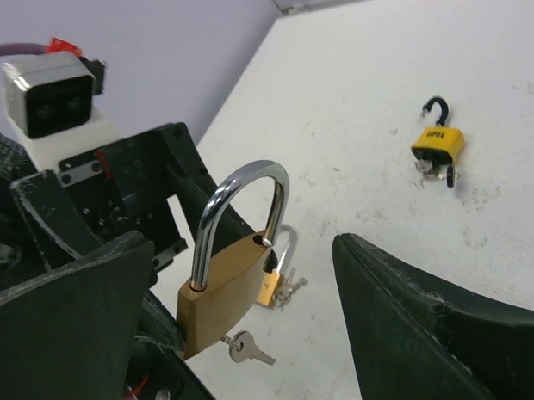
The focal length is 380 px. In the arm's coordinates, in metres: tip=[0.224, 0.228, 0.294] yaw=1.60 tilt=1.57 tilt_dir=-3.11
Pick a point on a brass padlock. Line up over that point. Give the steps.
Brass padlock: at (219, 292)
Going straight down, the gripper lands at: (456, 379)
Error right in the picture ≈ -0.036 m
Error up in the picture ≈ -0.003 m
Picture right, in the arm's axes = (cos(yaw), sin(yaw)) = (cos(1.60), sin(1.60)) = (-0.029, 1.000)
Picture up, in the arm's axes = (-sin(yaw), cos(yaw)) = (-1.000, -0.029)
Move = error right * picture right + error up * picture up = -0.036 * (-0.029, 1.000) + (-0.003) * (-1.000, -0.029) = (0.004, -0.036) m
New position = tip + move = (0.224, 0.228) + (0.004, -0.036) = (0.228, 0.192) m
Length of the move = sqrt(0.004^2 + (-0.036)^2) = 0.036 m
Lined up before the move (within 0.02 m)? 0.036 >= 0.02, so no
